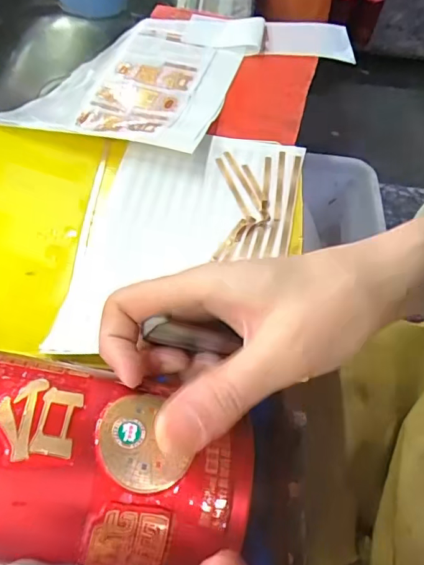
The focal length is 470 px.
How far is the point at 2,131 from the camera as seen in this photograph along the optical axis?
0.450 metres

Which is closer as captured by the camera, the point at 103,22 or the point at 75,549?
the point at 75,549

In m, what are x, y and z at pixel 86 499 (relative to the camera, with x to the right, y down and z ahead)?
(-0.048, 0.083, 0.184)

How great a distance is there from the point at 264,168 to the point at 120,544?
33.3cm

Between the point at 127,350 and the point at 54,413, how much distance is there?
0.041 metres

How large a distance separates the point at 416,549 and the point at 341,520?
0.262ft

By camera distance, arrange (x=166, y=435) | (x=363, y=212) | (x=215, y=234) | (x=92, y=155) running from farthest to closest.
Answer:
(x=363, y=212) → (x=215, y=234) → (x=92, y=155) → (x=166, y=435)

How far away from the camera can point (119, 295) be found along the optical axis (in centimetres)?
21.9

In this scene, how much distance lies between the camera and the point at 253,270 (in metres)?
0.203

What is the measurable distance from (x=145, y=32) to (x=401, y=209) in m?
0.965

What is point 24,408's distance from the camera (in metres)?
0.182

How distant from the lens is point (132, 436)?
0.187 meters

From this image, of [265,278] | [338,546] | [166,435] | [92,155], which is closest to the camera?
[166,435]

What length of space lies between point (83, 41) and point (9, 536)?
0.731 meters

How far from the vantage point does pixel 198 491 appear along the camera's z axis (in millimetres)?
186

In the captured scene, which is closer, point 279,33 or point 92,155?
point 92,155

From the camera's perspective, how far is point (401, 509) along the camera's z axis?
30.7 cm

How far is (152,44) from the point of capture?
55.6cm

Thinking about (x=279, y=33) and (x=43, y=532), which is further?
(x=279, y=33)

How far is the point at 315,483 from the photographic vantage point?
360mm

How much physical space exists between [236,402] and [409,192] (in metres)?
1.293

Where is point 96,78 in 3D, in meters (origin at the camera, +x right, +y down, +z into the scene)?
(-0.133, -0.235, 0.532)

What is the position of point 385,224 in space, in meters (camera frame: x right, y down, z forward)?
(0.468, -0.158, 1.273)
